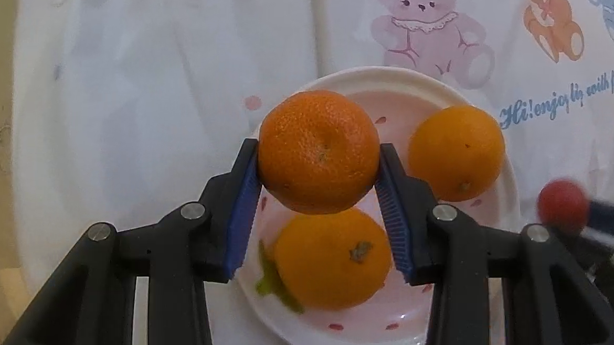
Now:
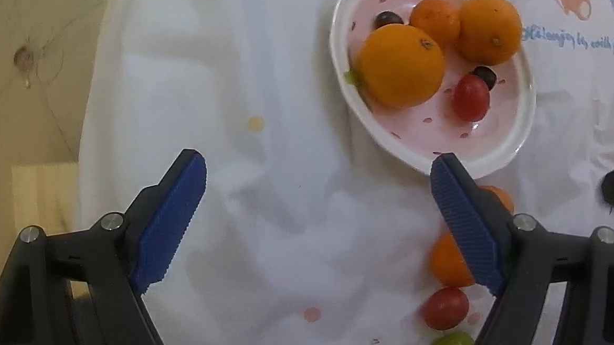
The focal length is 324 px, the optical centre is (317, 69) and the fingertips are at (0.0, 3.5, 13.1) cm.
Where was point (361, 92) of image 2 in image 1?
[284, 295]
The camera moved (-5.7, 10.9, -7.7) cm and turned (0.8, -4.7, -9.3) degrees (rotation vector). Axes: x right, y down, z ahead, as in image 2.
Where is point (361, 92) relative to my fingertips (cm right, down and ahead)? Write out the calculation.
Match in image 1: (284, 295)
Lens distortion: too large to triangulate
Estimated depth ≈ 22.7 cm
Right of the camera = (x - centre x) × depth / focal length = (361 - 317) × 22.7 / 324 = 3.1 cm
Down from the camera = (y - centre y) × depth / focal length = (92 - 69) × 22.7 / 324 = 1.6 cm
Offset = (right, down, depth) - fingertips = (3.1, 1.6, 22.7) - (0.0, 3.5, 13.1) = (3.1, -1.9, 9.6) cm
Between the fingers? no
